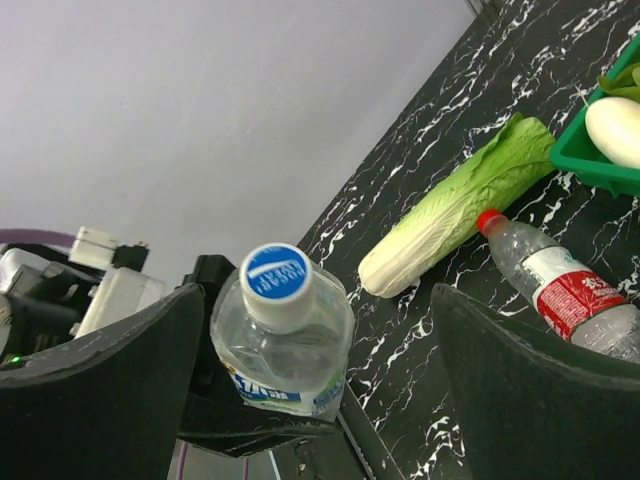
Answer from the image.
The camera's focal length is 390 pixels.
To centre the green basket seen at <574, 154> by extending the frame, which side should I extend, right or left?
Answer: Right.
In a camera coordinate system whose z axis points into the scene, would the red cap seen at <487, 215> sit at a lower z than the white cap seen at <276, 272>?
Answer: No.
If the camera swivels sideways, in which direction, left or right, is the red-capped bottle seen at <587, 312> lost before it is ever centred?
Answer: Left.
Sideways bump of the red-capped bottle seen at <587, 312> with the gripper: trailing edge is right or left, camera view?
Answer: Left.
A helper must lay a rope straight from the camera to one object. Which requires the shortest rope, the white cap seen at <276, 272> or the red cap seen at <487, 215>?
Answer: The white cap.
